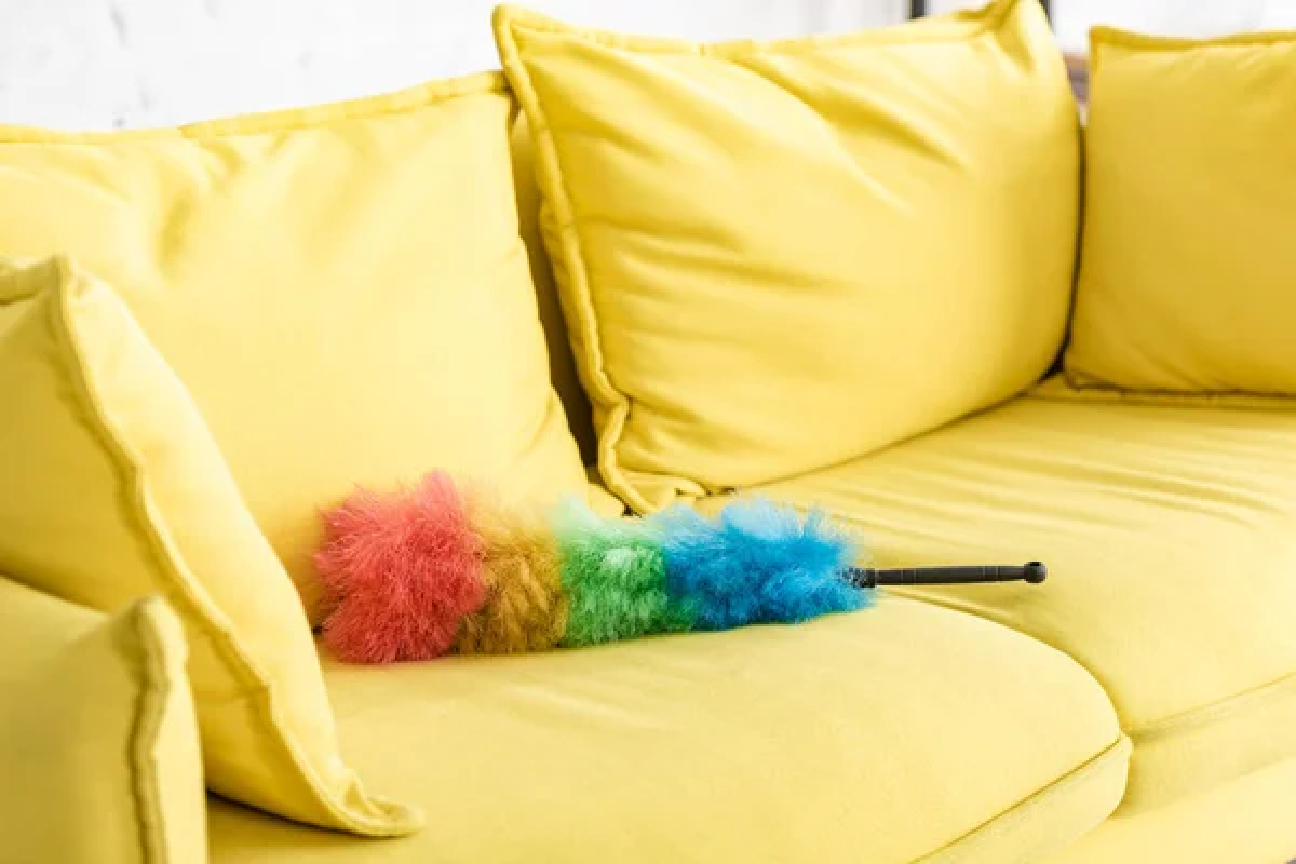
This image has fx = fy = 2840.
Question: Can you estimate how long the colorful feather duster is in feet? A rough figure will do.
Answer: 2 feet

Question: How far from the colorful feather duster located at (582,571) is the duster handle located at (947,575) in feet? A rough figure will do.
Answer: 1 foot

